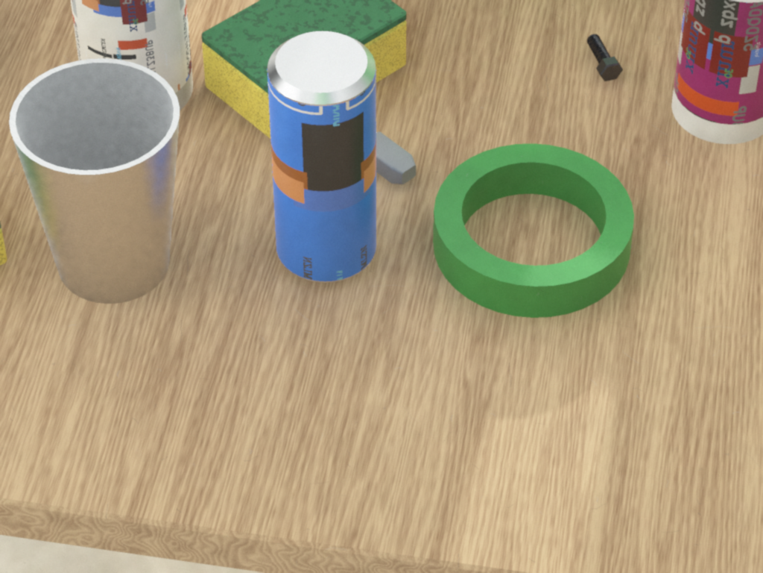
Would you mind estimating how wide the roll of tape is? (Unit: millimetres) 103 millimeters
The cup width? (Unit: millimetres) 75 millimeters
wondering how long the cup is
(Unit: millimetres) 126 millimeters
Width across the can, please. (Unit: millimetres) 52 millimeters
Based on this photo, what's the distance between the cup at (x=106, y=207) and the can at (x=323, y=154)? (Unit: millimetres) 110 millimeters
